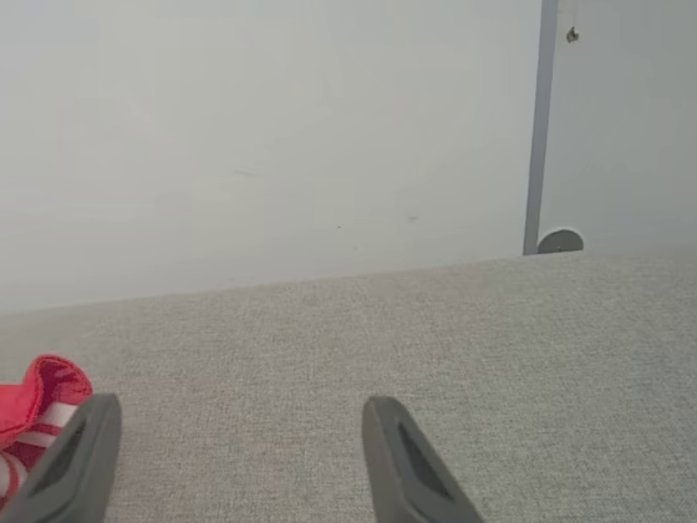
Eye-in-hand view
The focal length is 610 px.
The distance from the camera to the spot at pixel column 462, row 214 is 58.7cm.
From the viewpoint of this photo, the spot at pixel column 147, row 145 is 53.7cm away.
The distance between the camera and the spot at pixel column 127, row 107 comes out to 52.4cm.
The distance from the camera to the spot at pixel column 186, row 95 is 52.4cm.
